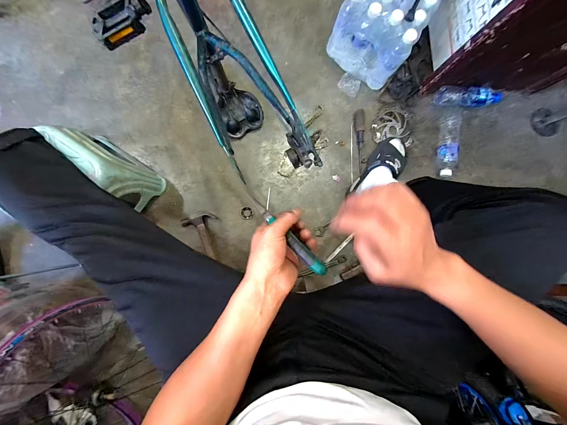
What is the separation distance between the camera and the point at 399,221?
0.804ft

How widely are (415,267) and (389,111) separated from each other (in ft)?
2.466

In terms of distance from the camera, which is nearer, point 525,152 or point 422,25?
point 422,25

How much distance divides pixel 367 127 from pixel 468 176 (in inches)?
16.59

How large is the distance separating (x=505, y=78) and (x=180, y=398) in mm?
1205

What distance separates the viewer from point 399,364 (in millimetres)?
359

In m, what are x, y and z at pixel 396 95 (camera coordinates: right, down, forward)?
(0.396, -0.410, 0.847)

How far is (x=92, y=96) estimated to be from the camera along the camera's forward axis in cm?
79.8

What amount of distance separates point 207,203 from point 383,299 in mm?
591

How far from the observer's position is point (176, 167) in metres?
0.808

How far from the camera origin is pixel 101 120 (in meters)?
0.782

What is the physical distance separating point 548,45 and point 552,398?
0.907m

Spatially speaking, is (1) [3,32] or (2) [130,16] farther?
(1) [3,32]

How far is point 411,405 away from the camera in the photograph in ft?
1.097

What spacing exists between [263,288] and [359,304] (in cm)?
19.2

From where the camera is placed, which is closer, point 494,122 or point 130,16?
point 130,16

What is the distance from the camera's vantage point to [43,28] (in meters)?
0.788

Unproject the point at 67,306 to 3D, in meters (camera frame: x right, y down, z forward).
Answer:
(-0.488, 0.212, 0.545)

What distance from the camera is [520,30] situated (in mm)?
628

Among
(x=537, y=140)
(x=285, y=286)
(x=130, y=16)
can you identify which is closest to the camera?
(x=285, y=286)

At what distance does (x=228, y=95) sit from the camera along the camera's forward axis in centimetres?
73.7

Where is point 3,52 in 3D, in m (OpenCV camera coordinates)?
(-0.889, -0.508, 0.770)

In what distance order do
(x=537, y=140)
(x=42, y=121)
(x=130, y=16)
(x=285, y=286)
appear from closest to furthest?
(x=285, y=286), (x=130, y=16), (x=42, y=121), (x=537, y=140)
